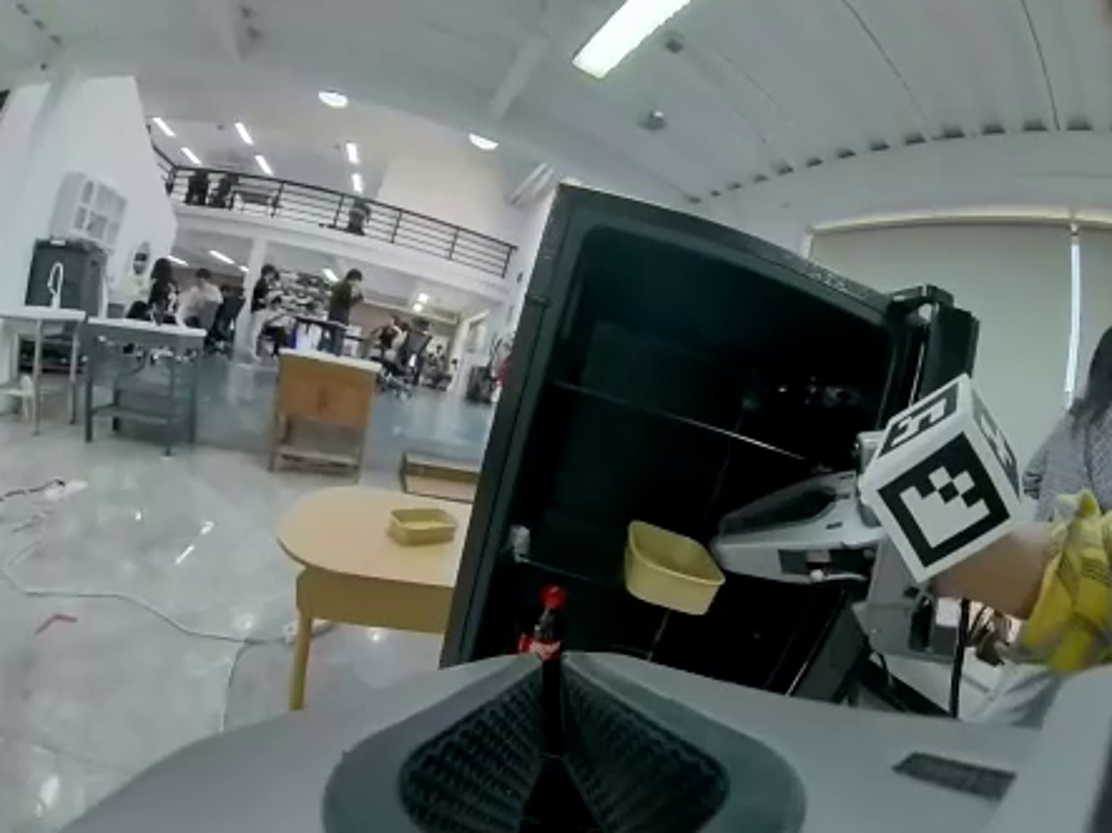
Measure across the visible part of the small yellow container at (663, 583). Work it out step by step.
Real size ≈ 10.5 cm
Edges: (625, 555), (717, 587)
Apparent size = √((717 - 625)² + (587 - 555)²) = 97 px
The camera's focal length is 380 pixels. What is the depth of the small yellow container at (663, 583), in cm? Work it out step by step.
Distance from the camera = focal length · real size / apparent size = 380 · 10.5 / 97 = 41.1 cm
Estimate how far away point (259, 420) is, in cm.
241.0
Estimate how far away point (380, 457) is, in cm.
264.7
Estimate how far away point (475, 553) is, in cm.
34.6
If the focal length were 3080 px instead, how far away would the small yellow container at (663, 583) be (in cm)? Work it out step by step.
Distance from the camera = focal length · real size / apparent size = 3080 · 10.5 / 97 = 333.4 cm
